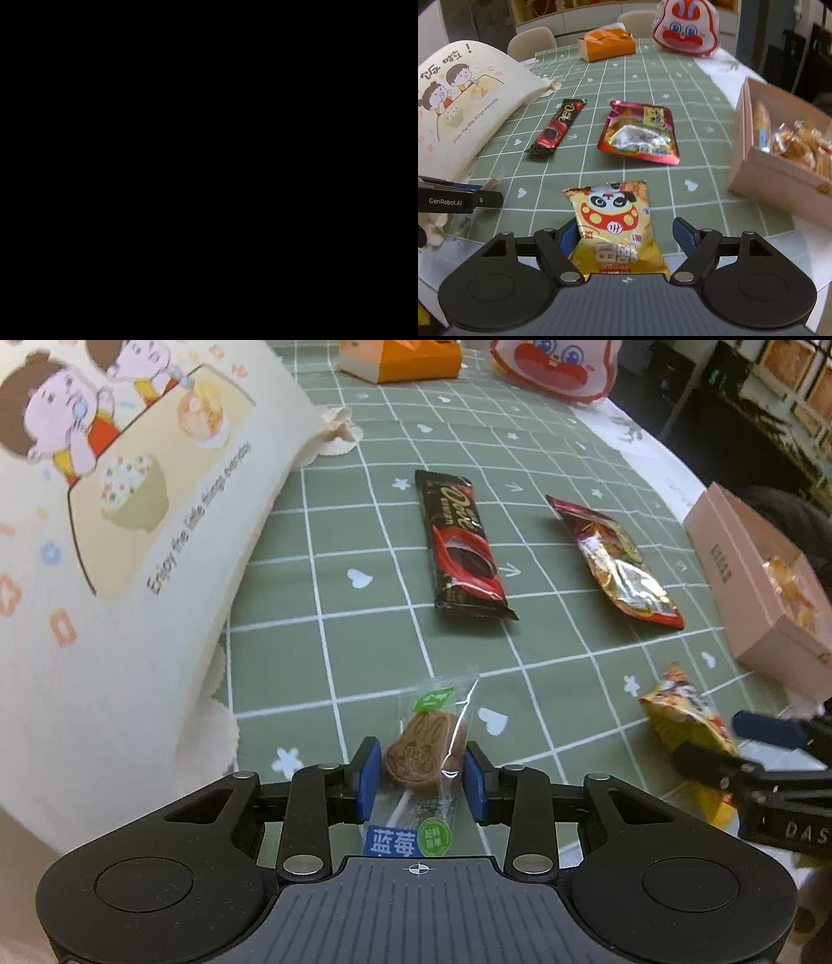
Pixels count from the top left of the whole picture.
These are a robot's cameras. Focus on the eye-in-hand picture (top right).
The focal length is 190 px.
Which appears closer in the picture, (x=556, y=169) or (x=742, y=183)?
(x=742, y=183)

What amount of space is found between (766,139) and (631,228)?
201 millimetres

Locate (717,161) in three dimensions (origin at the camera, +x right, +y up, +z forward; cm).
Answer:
(11.2, 1.5, 22.1)

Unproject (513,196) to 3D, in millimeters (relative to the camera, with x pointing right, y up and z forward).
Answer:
(-141, -27, 210)

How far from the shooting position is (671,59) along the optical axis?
1.516ft

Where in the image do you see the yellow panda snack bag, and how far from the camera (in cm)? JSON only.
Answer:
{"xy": [617, 220], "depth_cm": 12.5}

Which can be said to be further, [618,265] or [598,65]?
[598,65]

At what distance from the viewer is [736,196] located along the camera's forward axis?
0.19m

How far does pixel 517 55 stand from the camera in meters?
1.02

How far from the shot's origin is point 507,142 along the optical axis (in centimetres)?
27.8

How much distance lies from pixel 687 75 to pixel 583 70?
0.846ft

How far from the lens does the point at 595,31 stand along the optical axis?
442mm

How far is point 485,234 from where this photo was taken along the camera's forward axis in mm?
177

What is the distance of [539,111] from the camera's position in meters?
0.33

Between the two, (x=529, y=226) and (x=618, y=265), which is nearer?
(x=618, y=265)

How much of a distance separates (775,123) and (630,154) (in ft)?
0.89

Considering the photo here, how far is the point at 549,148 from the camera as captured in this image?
0.24 meters

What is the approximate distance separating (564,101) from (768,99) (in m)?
0.37
